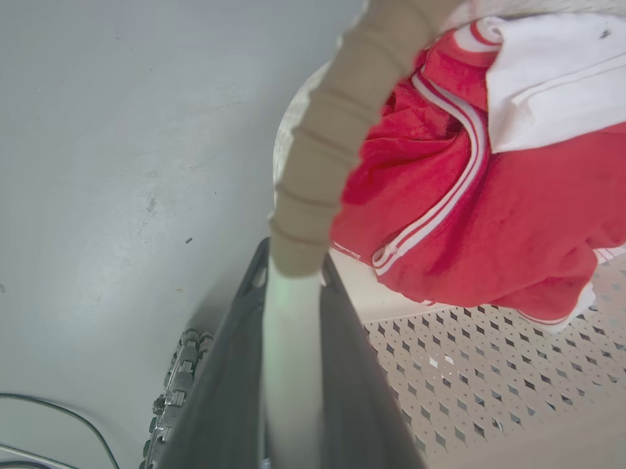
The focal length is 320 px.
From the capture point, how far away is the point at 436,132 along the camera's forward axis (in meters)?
0.20

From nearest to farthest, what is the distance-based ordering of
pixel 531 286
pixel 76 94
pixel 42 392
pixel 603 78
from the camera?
pixel 603 78
pixel 531 286
pixel 76 94
pixel 42 392

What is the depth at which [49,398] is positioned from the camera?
42.2cm

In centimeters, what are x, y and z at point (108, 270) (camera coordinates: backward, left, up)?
(-39.0, 25.5, -4.5)

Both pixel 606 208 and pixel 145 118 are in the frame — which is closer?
pixel 606 208

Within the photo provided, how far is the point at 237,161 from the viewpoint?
1.260 feet

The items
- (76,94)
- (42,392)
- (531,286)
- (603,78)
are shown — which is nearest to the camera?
(603,78)

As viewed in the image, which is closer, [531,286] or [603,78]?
[603,78]

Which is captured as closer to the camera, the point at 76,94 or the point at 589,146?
the point at 589,146

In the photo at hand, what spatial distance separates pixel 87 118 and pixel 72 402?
387 mm

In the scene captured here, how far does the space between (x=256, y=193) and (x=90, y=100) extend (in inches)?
8.27

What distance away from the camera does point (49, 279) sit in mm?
378

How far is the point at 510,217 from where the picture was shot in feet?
0.69

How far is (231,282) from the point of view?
1.401 feet

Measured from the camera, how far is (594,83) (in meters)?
0.17

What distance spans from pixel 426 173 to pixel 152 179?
12.21 inches

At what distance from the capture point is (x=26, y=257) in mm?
366

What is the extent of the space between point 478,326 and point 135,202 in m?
0.38

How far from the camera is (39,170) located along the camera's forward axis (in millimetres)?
343

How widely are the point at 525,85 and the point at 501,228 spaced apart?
8.8cm

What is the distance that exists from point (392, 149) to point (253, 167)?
0.731 ft

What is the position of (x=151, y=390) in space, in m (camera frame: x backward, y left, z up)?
(-0.447, 0.228, -0.221)

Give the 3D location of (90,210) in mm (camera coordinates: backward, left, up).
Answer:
(-367, 263, 29)
